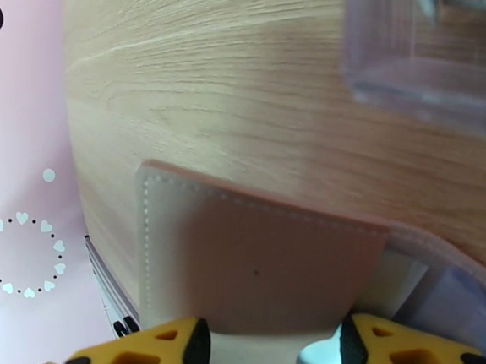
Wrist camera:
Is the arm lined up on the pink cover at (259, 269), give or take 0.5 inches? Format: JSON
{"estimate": false}
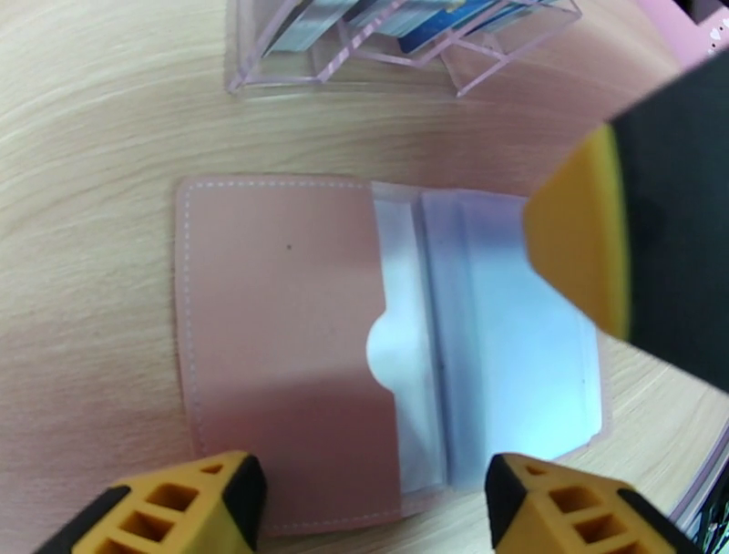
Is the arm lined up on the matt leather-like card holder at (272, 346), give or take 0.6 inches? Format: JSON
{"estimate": false}
